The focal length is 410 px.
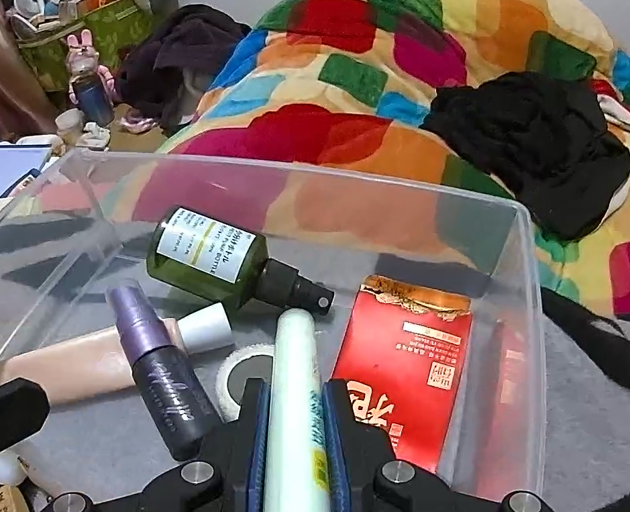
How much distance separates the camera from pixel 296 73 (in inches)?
23.55

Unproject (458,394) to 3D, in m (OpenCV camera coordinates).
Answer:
(0.065, 0.061, 0.170)

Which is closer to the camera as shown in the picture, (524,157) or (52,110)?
(524,157)

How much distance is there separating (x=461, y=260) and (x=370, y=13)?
63.0 cm

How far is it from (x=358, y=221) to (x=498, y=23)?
0.66 m

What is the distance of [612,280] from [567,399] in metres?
0.28

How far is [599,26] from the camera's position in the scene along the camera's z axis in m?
0.59

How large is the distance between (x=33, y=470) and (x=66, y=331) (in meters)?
0.10

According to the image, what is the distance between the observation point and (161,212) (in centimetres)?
23.5

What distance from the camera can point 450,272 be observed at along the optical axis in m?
0.20

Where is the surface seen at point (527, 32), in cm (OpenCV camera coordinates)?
(38.4, -40.8, 59.7)

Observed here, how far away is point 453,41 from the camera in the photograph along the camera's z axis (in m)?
0.65

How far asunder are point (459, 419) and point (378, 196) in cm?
10.5

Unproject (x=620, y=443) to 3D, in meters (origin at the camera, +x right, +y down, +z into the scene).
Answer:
(0.149, 0.085, 0.143)

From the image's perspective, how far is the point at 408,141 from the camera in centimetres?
43.3

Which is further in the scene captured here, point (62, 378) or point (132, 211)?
point (132, 211)

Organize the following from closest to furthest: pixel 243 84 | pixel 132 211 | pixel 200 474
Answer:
pixel 200 474, pixel 132 211, pixel 243 84

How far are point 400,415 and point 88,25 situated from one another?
1704mm

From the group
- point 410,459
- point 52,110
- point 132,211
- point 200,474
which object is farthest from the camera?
point 52,110

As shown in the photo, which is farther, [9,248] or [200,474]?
[9,248]

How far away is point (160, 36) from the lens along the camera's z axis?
0.86 meters

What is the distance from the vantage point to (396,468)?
0.08m

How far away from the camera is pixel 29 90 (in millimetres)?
1419
